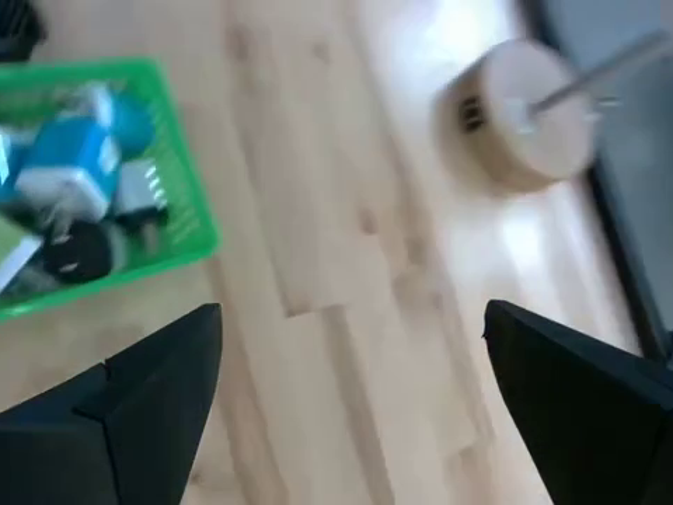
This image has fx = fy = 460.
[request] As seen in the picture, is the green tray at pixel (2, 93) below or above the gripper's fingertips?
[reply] above
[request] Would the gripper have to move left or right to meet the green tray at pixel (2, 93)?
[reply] left
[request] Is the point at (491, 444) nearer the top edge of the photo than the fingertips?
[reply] no
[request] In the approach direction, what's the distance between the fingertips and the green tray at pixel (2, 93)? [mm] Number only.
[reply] 138
